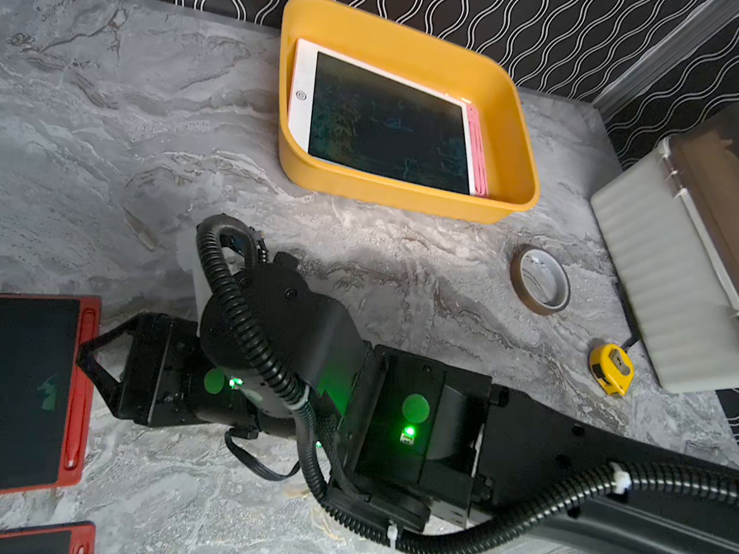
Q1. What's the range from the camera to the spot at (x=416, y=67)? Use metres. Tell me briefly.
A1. The z-distance from the camera to the spot at (x=416, y=67) is 0.557 metres.

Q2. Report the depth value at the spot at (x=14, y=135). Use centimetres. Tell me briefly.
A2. Measured from the camera, the spot at (x=14, y=135) is 32.7 centimetres away.

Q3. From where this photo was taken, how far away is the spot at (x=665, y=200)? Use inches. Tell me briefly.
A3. The distance from the camera to the spot at (x=665, y=200) is 22.3 inches.

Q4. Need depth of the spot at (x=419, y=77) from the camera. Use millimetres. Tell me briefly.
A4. Along the camera's viewing axis, the spot at (x=419, y=77) is 568 millimetres out.

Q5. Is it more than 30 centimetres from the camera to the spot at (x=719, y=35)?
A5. yes

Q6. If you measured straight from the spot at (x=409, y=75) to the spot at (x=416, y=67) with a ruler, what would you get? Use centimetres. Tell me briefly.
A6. The distance from the spot at (x=409, y=75) to the spot at (x=416, y=67) is 1.3 centimetres.

